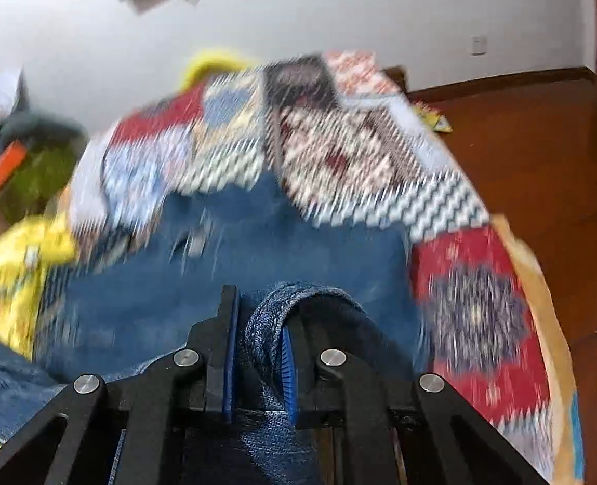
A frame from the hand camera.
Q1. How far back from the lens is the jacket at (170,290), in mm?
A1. 377

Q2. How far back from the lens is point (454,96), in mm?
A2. 1333

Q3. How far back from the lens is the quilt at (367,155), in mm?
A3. 515

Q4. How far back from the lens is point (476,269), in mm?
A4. 303

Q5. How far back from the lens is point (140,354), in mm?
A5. 325

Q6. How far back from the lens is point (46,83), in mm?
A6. 1102

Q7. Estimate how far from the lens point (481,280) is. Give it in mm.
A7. 292

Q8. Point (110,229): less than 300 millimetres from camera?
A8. No.

